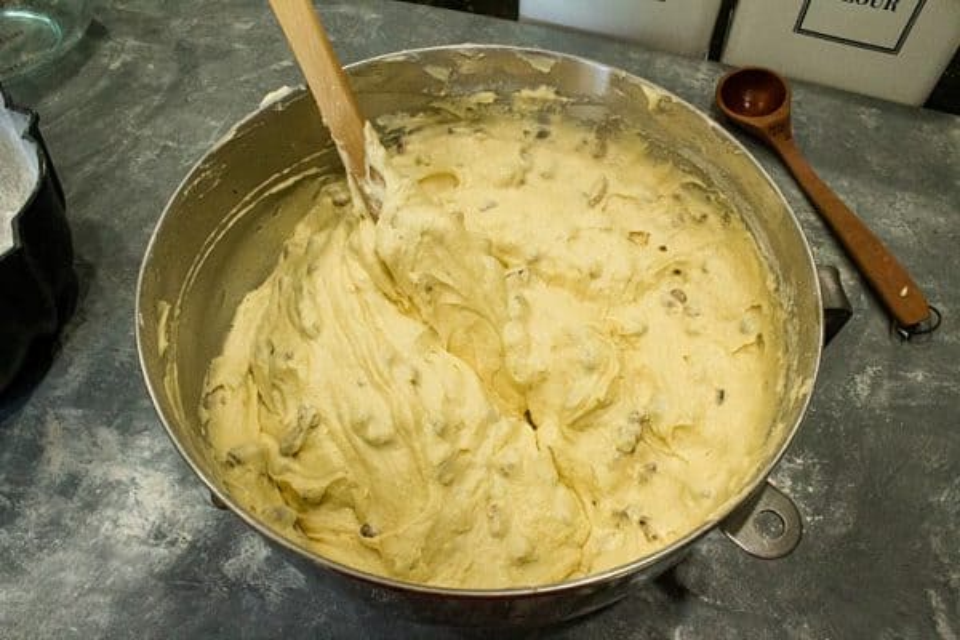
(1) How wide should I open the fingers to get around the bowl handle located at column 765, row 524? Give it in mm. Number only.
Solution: 31
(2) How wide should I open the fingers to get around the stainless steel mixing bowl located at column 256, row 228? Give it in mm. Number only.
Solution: 295
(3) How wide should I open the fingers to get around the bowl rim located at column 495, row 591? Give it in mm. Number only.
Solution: 233
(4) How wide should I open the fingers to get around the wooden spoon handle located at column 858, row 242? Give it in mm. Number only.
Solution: 15
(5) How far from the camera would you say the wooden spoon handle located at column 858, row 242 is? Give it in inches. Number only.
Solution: 22.8
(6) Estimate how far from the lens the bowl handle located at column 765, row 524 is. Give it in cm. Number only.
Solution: 49.2
